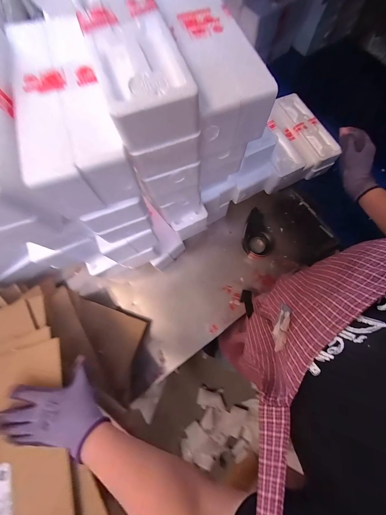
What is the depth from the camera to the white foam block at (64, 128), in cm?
29.6
